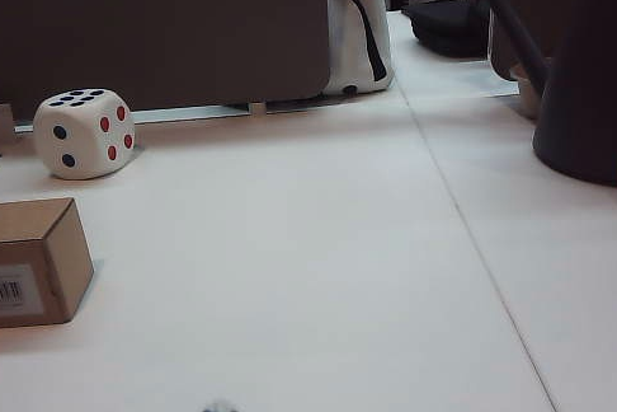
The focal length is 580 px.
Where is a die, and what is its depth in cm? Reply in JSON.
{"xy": [81, 126], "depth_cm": 60.5}
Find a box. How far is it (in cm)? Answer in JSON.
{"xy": [8, 265], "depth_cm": 38.5}
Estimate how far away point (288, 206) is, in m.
0.53
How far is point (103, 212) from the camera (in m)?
0.56
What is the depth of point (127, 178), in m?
0.63
